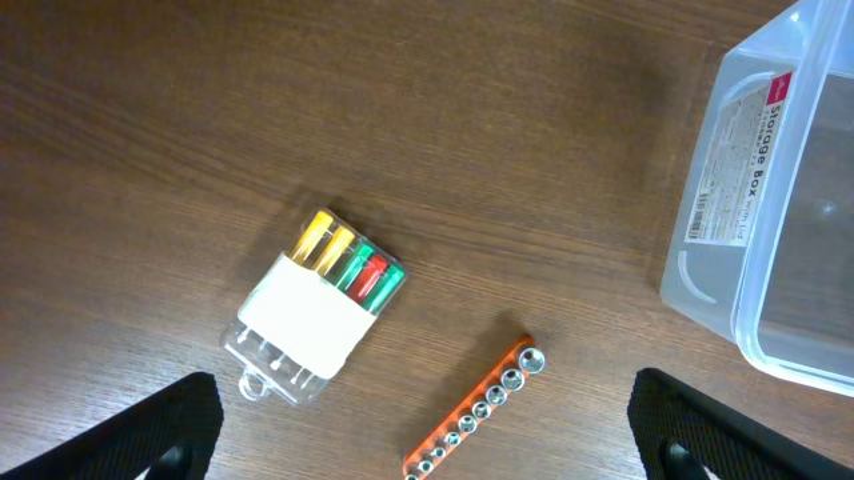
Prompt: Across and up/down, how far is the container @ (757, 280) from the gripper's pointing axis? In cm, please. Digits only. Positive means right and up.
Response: [+13.6, -2.0]

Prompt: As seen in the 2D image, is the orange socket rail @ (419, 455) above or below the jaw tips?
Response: below

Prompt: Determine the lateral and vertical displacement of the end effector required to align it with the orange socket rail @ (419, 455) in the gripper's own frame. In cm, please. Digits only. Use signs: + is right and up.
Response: [-0.5, -17.2]

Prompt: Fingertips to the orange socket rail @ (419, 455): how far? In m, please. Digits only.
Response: 0.207

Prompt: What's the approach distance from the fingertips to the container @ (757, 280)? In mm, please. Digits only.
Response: 81

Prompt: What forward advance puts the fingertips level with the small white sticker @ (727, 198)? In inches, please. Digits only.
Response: 5.1

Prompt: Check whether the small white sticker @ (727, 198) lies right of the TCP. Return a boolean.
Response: true

